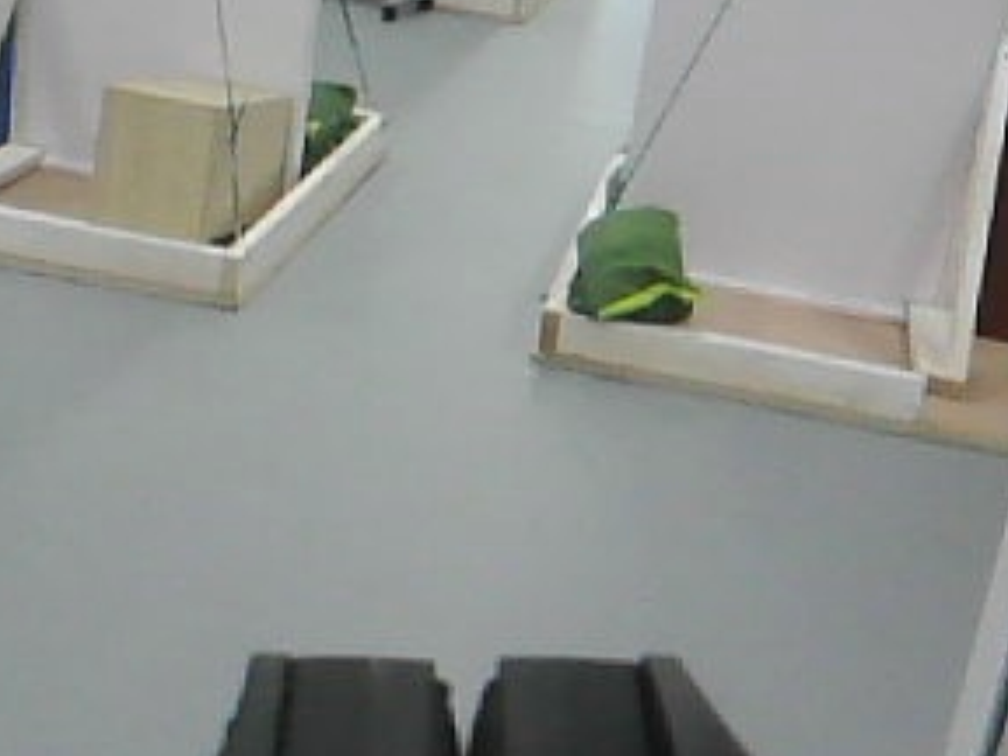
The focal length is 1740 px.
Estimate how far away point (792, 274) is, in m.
3.255
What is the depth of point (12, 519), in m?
2.100
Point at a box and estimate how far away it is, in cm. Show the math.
Location: (166, 131)
Endpoints: (182, 235), (201, 82)
Size in the image = √((201 - 182)² + (235 - 82)²) = 154 px
Real size ≈ 25.9 cm
Depth = focal length · real size / size in the image = 1740 · 25.9 / 154 = 292.6 cm
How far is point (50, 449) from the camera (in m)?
2.287
